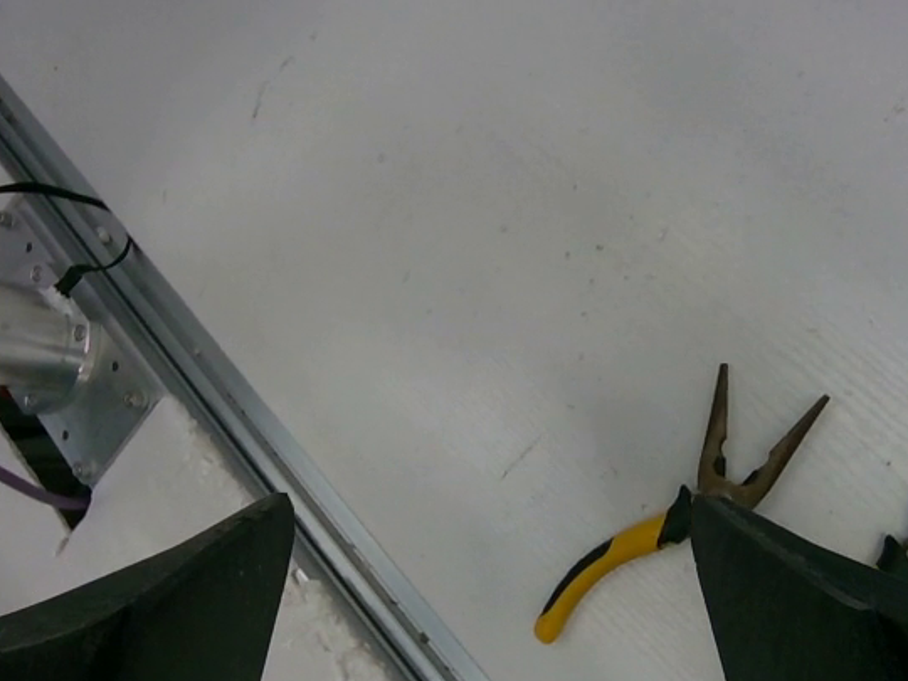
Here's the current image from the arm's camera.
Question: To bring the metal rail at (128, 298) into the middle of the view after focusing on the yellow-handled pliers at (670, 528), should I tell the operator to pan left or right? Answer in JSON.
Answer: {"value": "left"}

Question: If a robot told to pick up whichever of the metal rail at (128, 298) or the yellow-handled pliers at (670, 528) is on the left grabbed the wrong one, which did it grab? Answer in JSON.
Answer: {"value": "the yellow-handled pliers"}

